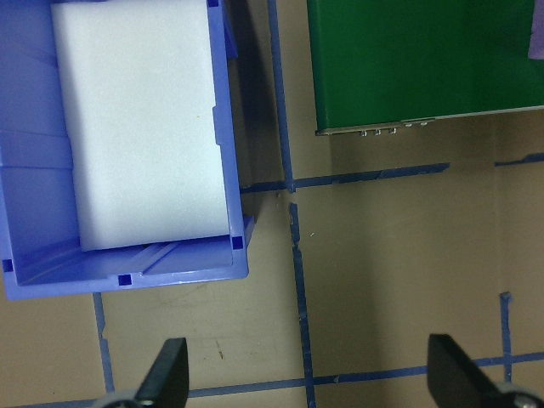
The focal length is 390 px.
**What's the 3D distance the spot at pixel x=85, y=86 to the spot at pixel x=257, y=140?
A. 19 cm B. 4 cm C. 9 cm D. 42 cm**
A.

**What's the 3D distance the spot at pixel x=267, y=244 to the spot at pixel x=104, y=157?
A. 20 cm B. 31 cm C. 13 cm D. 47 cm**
A.

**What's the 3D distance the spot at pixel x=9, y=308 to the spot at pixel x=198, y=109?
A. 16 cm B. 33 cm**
B.

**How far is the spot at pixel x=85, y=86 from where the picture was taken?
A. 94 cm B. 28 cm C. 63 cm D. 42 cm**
D.

